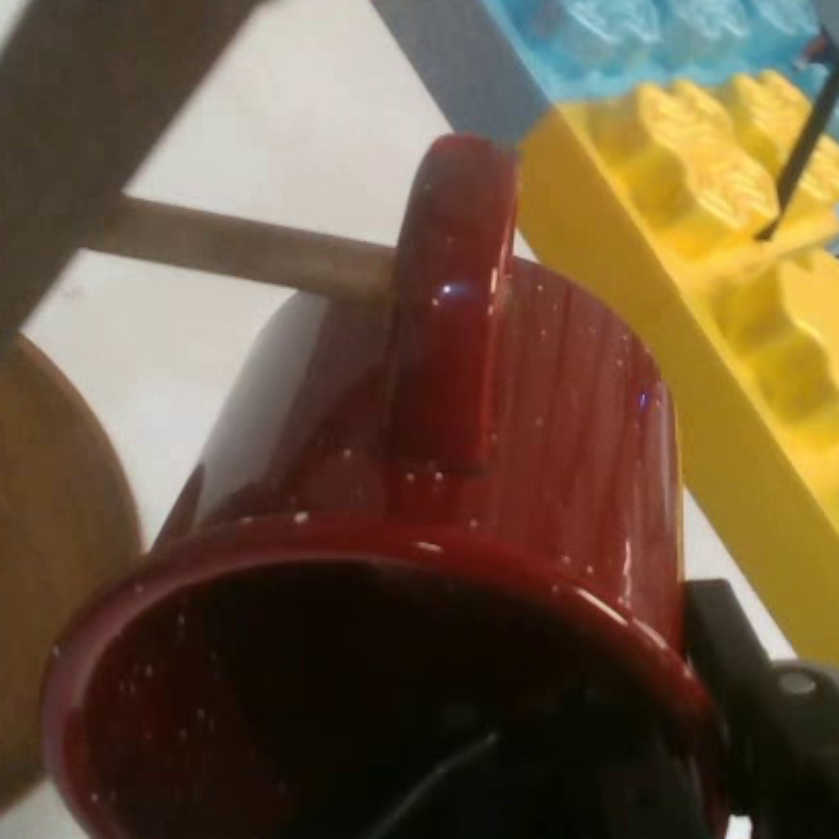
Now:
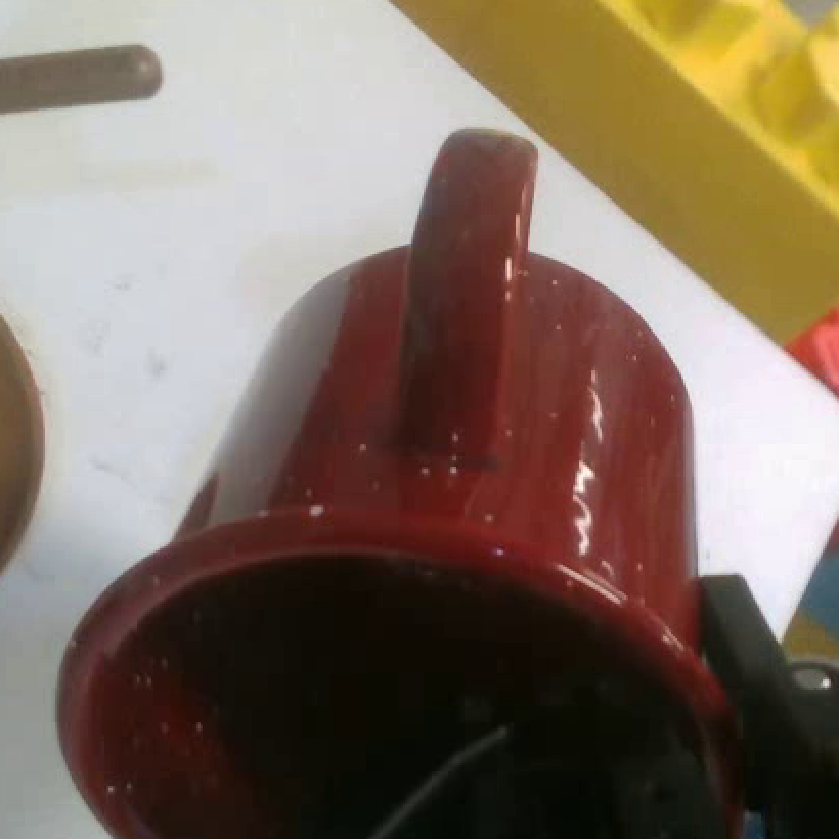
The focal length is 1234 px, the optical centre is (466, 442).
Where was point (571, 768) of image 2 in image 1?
moved
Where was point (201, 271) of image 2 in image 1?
hidden
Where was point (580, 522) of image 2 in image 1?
moved
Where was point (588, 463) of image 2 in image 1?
moved
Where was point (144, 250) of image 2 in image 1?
hidden
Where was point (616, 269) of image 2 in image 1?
hidden
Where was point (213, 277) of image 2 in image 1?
hidden
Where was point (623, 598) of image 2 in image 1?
moved
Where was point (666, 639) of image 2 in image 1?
moved
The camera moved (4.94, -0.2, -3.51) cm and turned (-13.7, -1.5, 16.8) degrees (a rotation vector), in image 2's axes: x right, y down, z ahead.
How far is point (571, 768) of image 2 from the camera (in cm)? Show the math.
Match in image 1: it moved, so can't triangulate
Depth by eye ≈ 13.1 cm
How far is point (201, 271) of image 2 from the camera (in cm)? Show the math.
Match in image 1: hidden, so can't triangulate
Depth by eye ≈ 40.3 cm
